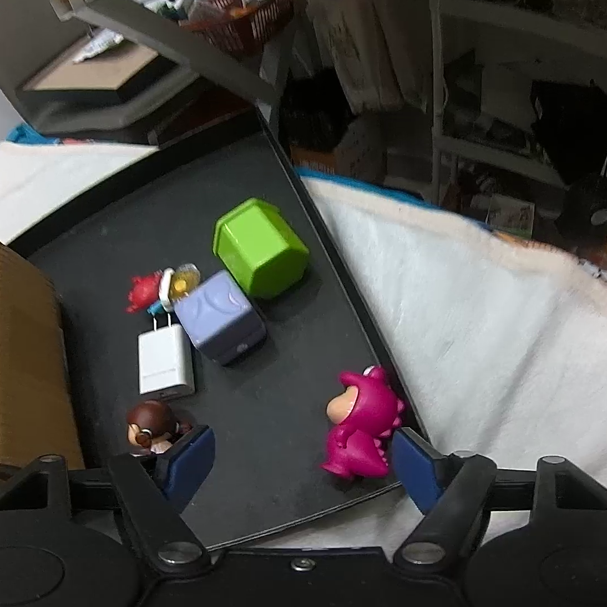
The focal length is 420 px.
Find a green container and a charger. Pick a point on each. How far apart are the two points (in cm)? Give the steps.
Green container: at (258, 247), depth ≈ 26.0 cm
Charger: at (166, 354), depth ≈ 27.1 cm
Difference across the image ≈ 9.5 cm
Depth difference = 27.1 - 26.0 = 1.1 cm
Straight-line distance = √(difference across the image² + depth difference²) = √(9.5² + 1.1²) = 9.6 cm
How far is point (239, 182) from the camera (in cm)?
35.1
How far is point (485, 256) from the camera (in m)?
0.260
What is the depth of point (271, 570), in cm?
5.4
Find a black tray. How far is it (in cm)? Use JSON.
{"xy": [150, 217], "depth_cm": 35.9}
